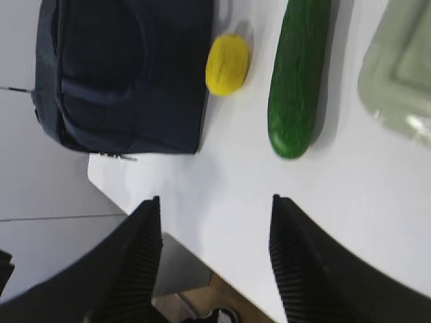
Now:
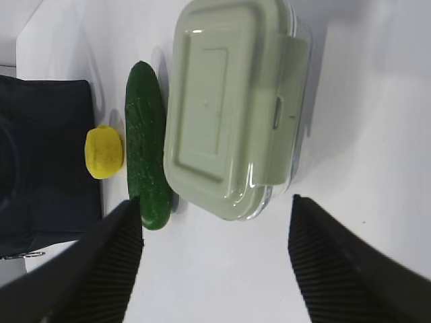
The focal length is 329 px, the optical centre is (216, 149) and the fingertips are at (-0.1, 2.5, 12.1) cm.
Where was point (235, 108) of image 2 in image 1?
out of view
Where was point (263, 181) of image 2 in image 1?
out of view
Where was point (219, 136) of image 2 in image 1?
out of view
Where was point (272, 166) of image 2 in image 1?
out of view
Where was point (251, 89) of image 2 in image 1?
out of view
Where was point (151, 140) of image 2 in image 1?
[310, 56]
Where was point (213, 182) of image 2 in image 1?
out of view
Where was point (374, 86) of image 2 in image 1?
out of view
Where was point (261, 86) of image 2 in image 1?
out of view
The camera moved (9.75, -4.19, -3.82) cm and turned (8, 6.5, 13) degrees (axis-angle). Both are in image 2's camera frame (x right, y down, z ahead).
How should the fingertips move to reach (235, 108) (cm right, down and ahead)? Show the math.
Match in image 1: out of view, so can't triangulate
Estimated depth ≈ 19.5 cm
Right of the camera = (x - centre x) · depth / focal length = (235 - 216) · 19.5 / 329 = 1.1 cm
Down from the camera = (y - centre y) · depth / focal length = (108 - 149) · 19.5 / 329 = -2.4 cm
From the fingertips = (right, down, depth) - fingertips = (1.1, -2.4, 19.5) - (-0.1, 2.5, 12.1) = (1.2, -4.9, 7.4) cm
Between the fingers? no
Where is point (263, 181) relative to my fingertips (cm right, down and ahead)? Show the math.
Match in image 1: out of view, so can't triangulate
Estimated depth ≈ 18.8 cm
Right of the camera = (x - centre x) · depth / focal length = (263 - 216) · 18.8 / 329 = 2.7 cm
Down from the camera = (y - centre y) · depth / focal length = (181 - 149) · 18.8 / 329 = 1.8 cm
From the fingertips = (right, down, depth) - fingertips = (2.7, 1.8, 18.8) - (-0.1, 2.5, 12.1) = (2.8, -0.7, 6.7) cm
Between the fingers? no
